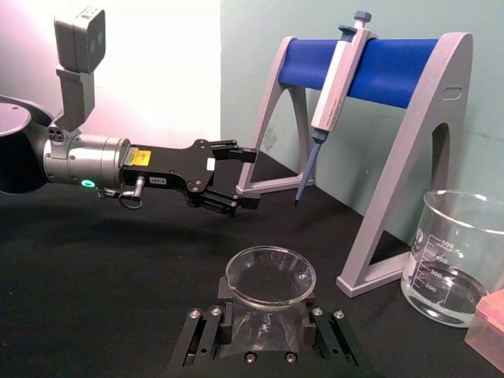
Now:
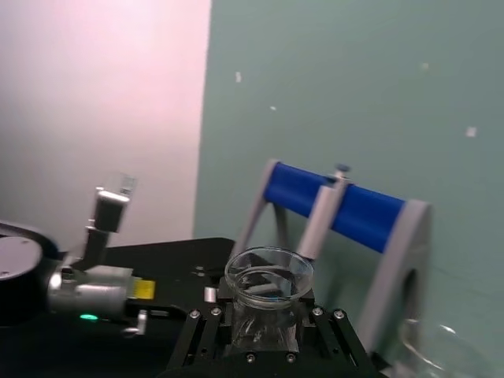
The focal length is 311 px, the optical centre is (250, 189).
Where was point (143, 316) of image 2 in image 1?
[140, 182]
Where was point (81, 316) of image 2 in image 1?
[82, 184]
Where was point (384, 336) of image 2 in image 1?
[411, 222]
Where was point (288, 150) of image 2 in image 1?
[309, 33]
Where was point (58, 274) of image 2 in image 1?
[48, 136]
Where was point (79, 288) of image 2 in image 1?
[72, 152]
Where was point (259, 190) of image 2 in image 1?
[273, 75]
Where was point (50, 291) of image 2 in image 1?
[44, 156]
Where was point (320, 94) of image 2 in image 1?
out of view
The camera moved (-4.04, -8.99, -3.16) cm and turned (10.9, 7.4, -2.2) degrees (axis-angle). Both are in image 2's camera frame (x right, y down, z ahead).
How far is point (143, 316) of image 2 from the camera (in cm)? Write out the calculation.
In image 1: (140, 182)
Lens distortion: small
Without the rotation = (140, 182) rotated by (-10.9, -7.4, 2.2) degrees = (90, 238)
Disparity in y = 238 − 316 = -78 px
Pixels from centre = 238 − 189 = 49 px
Depth = (focal length × move down − pixels from centre × move ahead) ÷ disparity = (311 × (-8.99) − 49 × (-3.16)) ÷ (-78) = (-2795.89 − (-154.84)) ÷ (-78) = -2641.05 ÷ (-78) = 33.9 cm
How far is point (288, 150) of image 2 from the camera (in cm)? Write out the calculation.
In image 1: (309, 33)
Lens distortion: small
Without the rotation = (309, 33) rotated by (-10.9, -7.4, 2.2) degrees = (270, 105)
Disparity in y = 105 − 150 = -45 px
Pixels from centre = 105 − 189 = -84 px
Depth = (focal length × move down − pixels from centre × move ahead) ÷ disparity = (311 × (-8.99) − (-84) × (-3.16)) ÷ (-45) = (-2795.89 − 265.44) ÷ (-45) = -3061.33 ÷ (-45) = 68.0 cm
